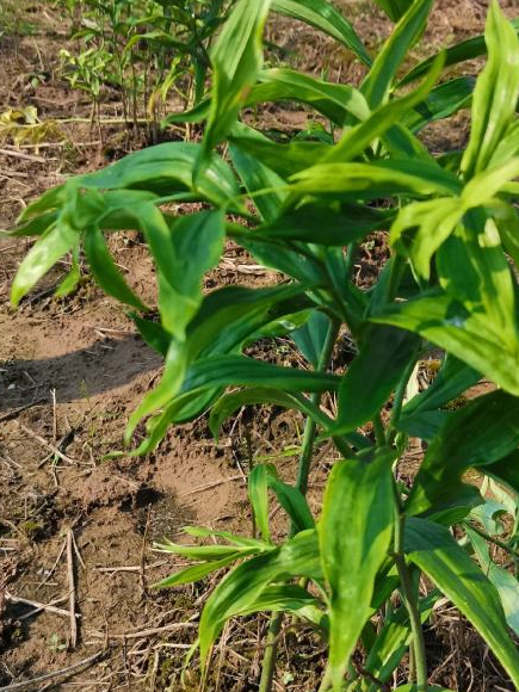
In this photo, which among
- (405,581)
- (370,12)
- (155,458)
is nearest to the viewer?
(405,581)

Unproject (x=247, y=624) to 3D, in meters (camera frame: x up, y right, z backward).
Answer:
(-0.57, -0.02, -1.83)

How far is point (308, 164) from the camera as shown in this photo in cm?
91

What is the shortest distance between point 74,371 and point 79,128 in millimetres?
1813

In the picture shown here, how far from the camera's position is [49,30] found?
519cm

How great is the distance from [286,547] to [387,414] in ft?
1.92

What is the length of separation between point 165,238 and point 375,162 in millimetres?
219

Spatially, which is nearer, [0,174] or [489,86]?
[489,86]

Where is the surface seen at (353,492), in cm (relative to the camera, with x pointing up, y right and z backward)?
(-15, 10, -92)

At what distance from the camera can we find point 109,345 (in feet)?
9.14

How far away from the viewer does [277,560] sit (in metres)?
1.20

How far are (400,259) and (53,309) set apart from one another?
211 centimetres

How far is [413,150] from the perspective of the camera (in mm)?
900

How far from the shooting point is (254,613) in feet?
6.01

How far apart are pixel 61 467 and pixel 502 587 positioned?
1.26 meters

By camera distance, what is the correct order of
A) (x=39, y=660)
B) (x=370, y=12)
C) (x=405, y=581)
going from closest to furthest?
1. (x=405, y=581)
2. (x=39, y=660)
3. (x=370, y=12)

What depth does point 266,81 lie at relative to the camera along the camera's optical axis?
1.07 meters

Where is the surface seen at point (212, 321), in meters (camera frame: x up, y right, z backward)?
(0.02, -0.05, -0.89)

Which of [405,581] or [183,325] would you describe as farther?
[405,581]

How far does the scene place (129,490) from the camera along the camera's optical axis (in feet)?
7.26

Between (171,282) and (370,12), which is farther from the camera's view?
(370,12)

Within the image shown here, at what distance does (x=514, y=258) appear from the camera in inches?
34.3

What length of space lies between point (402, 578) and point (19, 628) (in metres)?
1.09
